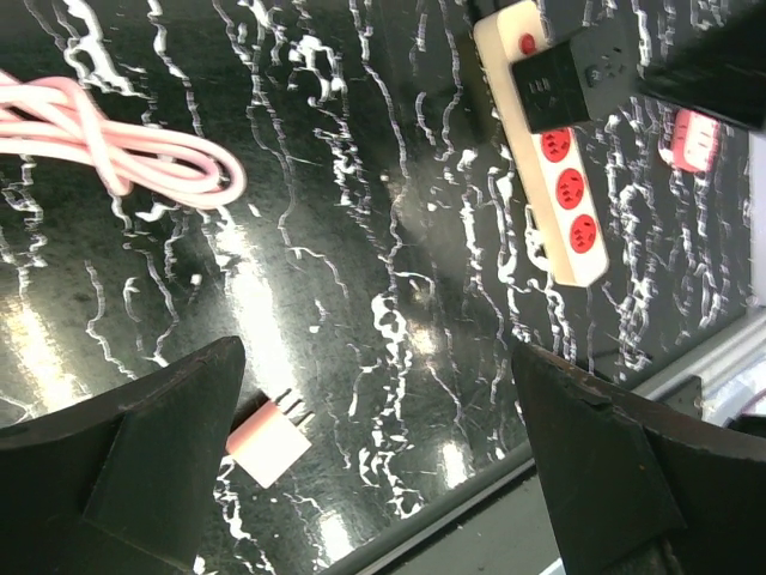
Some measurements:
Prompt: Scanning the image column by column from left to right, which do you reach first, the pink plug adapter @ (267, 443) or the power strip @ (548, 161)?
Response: the pink plug adapter

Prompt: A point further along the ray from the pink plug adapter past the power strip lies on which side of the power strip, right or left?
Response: right

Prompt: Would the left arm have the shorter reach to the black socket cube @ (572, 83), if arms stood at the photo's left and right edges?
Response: no

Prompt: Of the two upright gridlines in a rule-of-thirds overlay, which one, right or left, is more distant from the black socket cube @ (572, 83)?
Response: left

